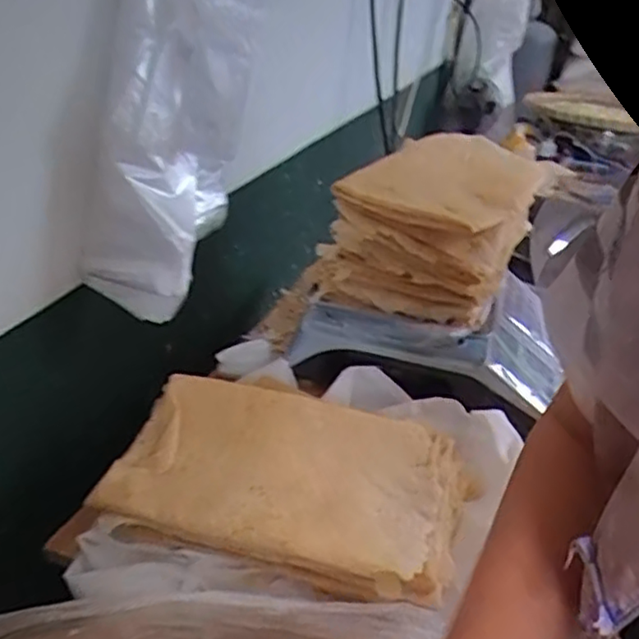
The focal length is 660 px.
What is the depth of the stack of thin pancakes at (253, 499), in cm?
61.9
